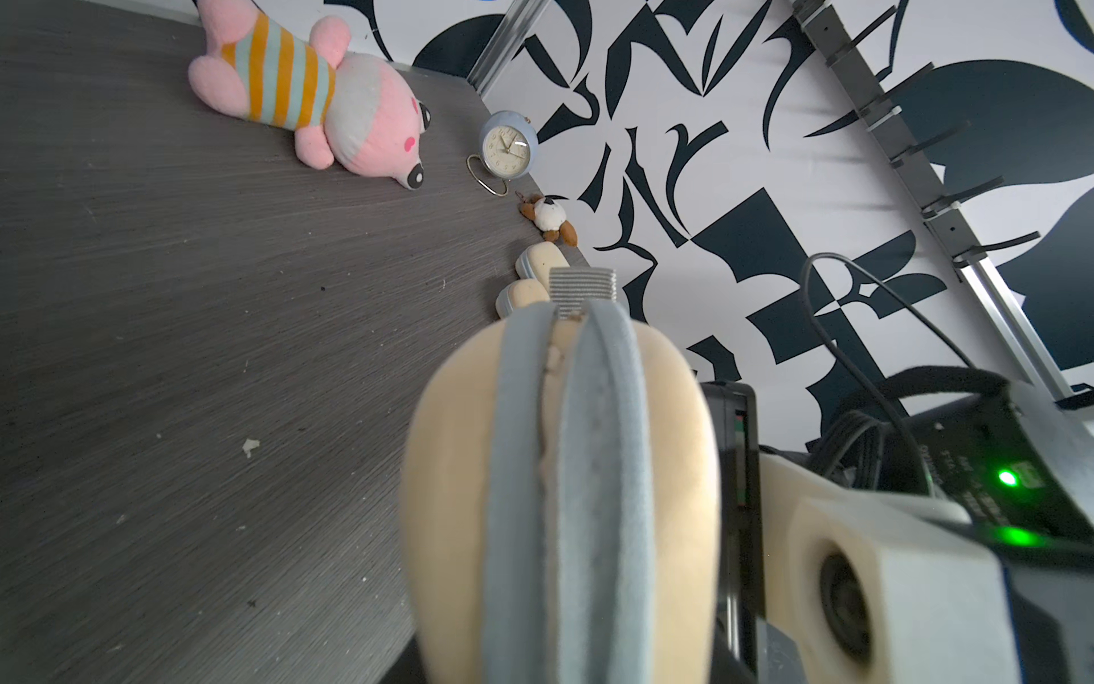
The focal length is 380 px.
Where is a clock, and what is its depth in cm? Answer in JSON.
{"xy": [507, 141], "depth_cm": 55.7}
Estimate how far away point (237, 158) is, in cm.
33.9
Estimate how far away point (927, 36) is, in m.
0.472
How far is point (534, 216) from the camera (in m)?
0.632
